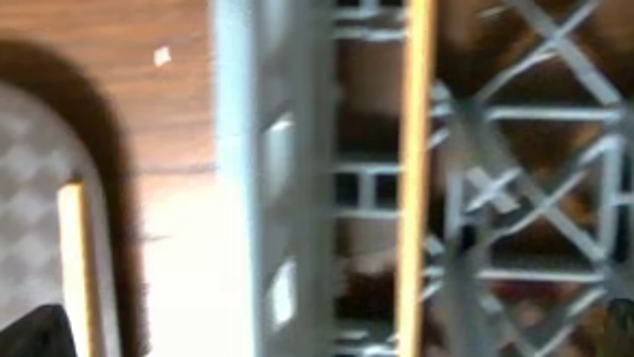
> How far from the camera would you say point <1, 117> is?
26.5 cm
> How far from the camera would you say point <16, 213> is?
27.6 cm
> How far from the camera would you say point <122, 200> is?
27.0 cm
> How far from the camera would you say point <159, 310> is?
28.2 cm
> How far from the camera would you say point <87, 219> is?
27.2 cm
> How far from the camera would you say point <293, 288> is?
19.3 cm
